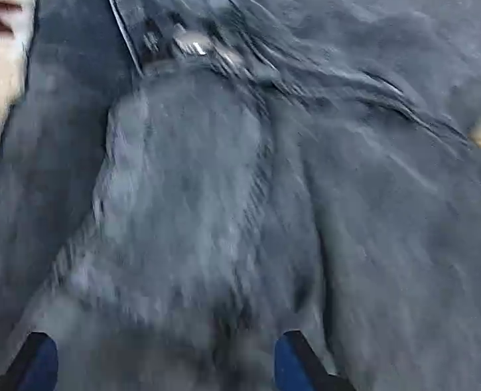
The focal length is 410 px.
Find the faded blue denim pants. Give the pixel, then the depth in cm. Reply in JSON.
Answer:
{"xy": [218, 195], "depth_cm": 14.9}

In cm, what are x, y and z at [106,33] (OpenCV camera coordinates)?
(-5.9, -7.7, 17.3)

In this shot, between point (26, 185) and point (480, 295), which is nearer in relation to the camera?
point (26, 185)

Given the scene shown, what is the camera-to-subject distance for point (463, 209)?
0.206m

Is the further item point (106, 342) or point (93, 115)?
point (93, 115)

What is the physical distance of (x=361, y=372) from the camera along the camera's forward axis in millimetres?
147

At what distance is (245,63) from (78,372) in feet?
0.470

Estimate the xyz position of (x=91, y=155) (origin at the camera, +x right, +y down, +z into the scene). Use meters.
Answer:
(-0.054, -0.015, 0.143)

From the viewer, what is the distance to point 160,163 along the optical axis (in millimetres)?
147

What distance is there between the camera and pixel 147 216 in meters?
0.140

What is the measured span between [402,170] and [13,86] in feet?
0.617

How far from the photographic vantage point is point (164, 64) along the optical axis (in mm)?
163

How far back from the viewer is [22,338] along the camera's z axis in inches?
4.45

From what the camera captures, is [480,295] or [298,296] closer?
[298,296]

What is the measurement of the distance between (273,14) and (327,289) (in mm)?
149

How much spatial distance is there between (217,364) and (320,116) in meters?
0.120

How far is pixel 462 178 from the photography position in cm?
21.3

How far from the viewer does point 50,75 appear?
156 mm
